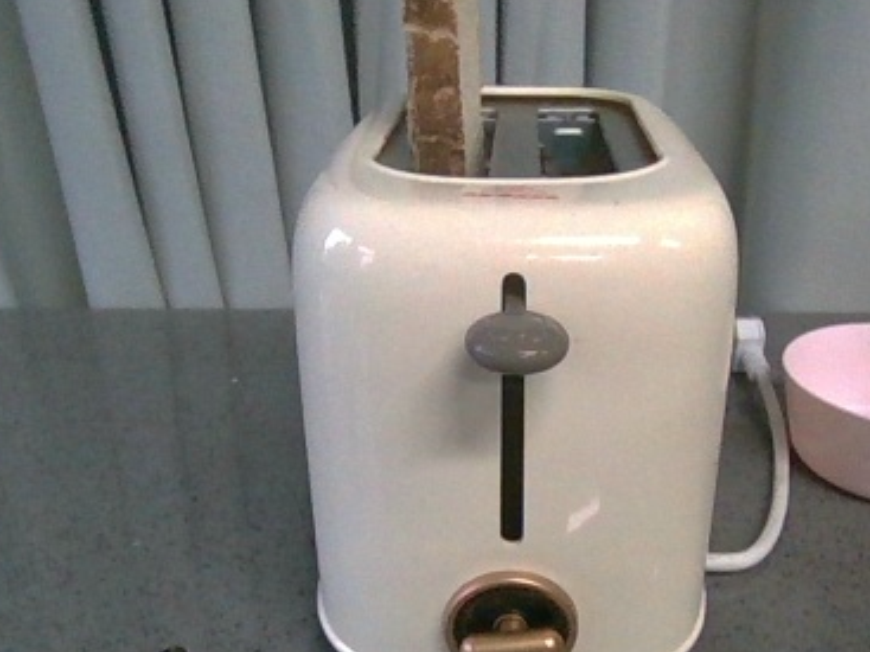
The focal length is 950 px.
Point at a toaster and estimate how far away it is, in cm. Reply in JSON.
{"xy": [513, 330], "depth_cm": 22.0}
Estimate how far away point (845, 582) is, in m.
0.369
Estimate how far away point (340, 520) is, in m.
0.278
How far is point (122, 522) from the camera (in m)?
0.404
